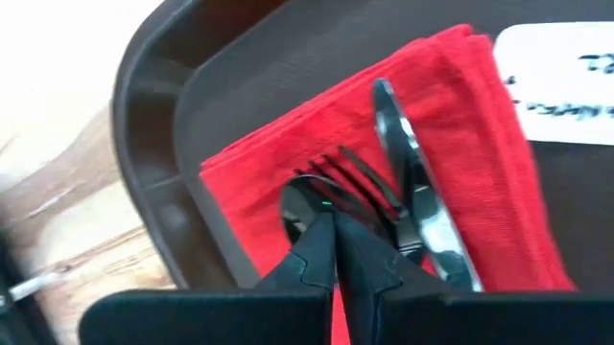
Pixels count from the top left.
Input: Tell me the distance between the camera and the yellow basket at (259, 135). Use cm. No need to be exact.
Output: I'd need a view that shows the yellow basket, and this one doesn't.
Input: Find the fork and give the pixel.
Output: (409, 233)
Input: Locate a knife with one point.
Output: (413, 195)
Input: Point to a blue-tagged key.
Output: No blue-tagged key in view, so I can't say.
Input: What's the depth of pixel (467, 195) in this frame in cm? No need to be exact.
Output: 11 cm.
